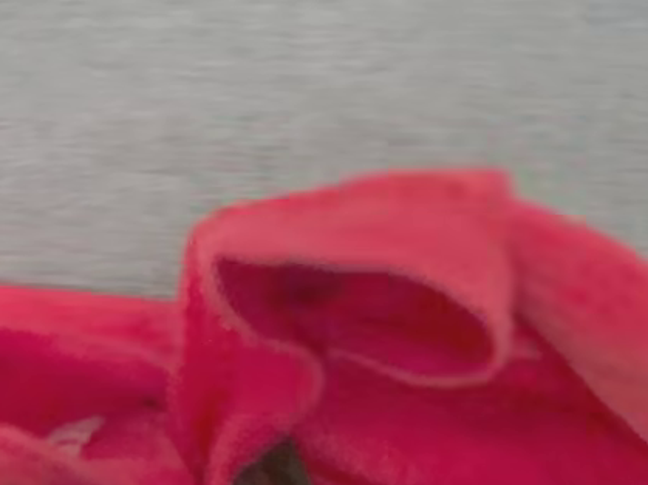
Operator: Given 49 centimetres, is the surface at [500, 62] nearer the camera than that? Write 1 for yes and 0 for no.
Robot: 1
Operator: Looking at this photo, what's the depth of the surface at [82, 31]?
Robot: 21.7 centimetres
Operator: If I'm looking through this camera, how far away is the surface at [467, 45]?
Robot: 22.5 centimetres
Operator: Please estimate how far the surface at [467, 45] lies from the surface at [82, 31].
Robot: 11.0 centimetres
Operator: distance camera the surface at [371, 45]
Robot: 22.2 centimetres
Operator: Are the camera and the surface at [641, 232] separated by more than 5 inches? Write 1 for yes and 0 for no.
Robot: 1
